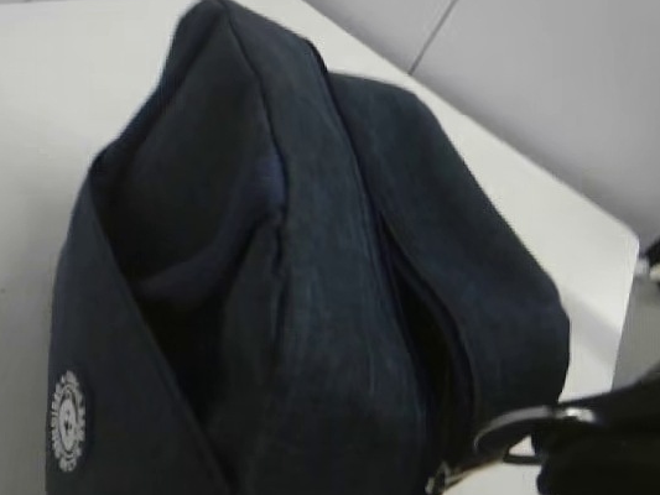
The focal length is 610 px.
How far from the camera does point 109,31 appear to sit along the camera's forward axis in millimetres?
557

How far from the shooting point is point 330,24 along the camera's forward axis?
0.80 metres

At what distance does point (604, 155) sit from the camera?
2.347 feet

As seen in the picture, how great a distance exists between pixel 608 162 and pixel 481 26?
22.2 cm

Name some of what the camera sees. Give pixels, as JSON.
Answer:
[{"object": "bag", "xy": [296, 305]}]

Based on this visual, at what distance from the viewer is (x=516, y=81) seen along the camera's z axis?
733 mm

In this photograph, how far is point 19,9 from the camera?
0.53 m

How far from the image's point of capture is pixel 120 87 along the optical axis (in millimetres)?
502

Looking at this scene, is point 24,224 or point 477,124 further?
point 477,124

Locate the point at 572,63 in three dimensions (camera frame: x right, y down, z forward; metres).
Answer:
(0.278, -0.211, 0.692)

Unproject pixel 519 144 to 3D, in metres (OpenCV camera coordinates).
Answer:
(0.240, -0.131, 0.766)

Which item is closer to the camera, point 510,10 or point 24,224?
point 24,224

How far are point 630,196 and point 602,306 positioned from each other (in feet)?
0.68

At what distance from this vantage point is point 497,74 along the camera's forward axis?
74.0cm

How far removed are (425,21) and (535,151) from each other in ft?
0.70

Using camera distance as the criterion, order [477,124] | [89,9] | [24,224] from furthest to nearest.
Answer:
[477,124], [89,9], [24,224]

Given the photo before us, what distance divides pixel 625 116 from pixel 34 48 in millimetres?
605

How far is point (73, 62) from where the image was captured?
0.50 meters
